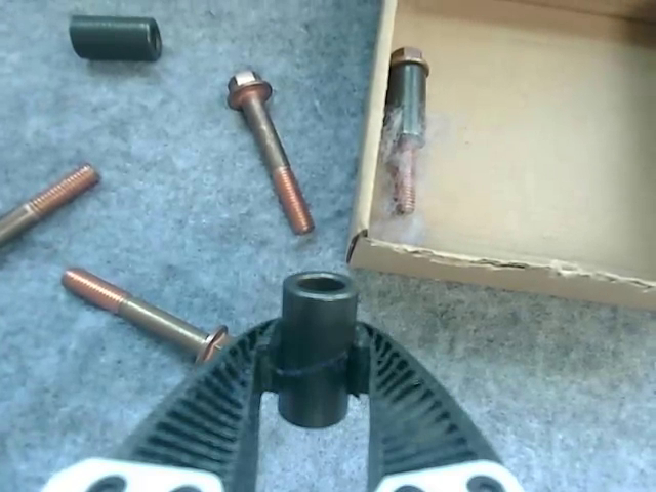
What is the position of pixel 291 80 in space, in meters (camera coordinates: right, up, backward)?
(-0.023, 0.079, -0.220)

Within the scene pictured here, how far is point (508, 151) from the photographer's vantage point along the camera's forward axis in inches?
8.49

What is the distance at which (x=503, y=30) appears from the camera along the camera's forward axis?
0.232 m

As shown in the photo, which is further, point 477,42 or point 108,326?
point 477,42

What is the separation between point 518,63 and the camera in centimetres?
22.8

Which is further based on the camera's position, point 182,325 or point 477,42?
point 477,42

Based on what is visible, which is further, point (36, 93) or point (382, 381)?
point (36, 93)

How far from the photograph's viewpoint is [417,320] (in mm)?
195

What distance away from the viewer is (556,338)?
197 millimetres

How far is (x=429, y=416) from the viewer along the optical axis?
89 millimetres

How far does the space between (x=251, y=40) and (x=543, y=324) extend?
187mm

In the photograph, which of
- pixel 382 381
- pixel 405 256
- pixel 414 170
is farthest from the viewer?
pixel 414 170

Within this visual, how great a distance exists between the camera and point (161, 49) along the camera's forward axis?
0.219 m

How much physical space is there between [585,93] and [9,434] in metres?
0.289

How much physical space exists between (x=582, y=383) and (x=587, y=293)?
0.132 ft

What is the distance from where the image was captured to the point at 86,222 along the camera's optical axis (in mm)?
196

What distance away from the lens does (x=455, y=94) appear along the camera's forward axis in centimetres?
22.1

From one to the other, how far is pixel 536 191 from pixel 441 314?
73mm

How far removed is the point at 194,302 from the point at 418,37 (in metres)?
0.164

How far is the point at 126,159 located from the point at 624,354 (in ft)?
0.759

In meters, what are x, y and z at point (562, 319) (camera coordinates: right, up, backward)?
(0.096, -0.031, -0.200)

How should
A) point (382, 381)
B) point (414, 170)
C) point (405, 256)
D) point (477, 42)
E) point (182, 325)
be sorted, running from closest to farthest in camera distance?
1. point (382, 381)
2. point (405, 256)
3. point (182, 325)
4. point (414, 170)
5. point (477, 42)

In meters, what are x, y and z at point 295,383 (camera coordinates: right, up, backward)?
(-0.011, -0.034, -0.114)
